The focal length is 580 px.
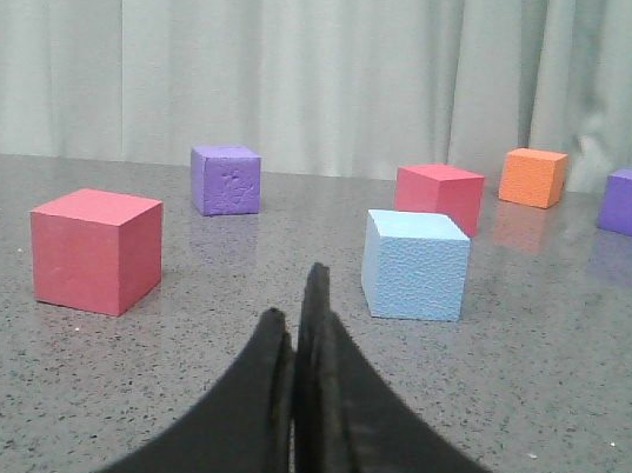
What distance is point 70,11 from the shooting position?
0.711m

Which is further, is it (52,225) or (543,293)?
(543,293)

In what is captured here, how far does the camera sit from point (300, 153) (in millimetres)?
783

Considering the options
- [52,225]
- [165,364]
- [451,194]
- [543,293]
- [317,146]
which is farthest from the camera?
[317,146]

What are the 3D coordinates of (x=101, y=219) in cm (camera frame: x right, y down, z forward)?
(-13.0, -1.0, 34.8)

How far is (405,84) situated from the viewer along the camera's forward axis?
2.488ft

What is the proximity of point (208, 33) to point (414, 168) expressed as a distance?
1.121ft

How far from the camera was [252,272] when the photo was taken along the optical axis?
1.459 feet

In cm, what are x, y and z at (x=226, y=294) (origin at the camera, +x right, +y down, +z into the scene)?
(-6.2, 4.1, 40.2)

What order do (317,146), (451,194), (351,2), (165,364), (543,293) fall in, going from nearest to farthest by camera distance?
(165,364) < (543,293) < (451,194) < (351,2) < (317,146)

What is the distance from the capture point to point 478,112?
766mm

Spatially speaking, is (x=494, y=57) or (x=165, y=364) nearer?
(x=165, y=364)

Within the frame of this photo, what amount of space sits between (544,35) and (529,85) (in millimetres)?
64

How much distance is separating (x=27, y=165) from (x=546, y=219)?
625 mm

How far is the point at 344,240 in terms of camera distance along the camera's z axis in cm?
53.6

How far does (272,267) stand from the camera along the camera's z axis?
45.8 cm

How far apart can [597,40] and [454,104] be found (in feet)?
0.682

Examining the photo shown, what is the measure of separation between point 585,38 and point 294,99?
393 mm

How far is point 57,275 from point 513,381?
0.916ft

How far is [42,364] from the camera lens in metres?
0.304

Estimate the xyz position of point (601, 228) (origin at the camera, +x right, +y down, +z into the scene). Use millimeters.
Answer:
(313, -9, 644)

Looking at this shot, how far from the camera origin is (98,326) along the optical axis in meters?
0.347

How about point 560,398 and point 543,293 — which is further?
point 543,293
